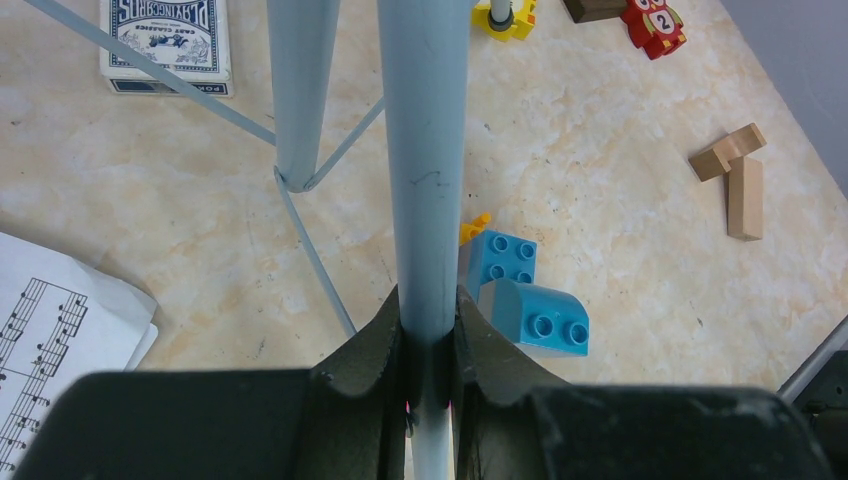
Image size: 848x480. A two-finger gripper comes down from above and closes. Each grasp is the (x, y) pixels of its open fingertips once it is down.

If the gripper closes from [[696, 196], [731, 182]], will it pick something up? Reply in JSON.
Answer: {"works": false, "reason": "slips"}

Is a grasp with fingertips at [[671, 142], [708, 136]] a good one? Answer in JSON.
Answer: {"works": false, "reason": "misses"}

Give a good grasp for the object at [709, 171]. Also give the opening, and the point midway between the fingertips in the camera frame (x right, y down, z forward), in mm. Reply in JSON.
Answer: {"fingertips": [[694, 140], [714, 195]], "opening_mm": 55, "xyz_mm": [252, -67, 395]}

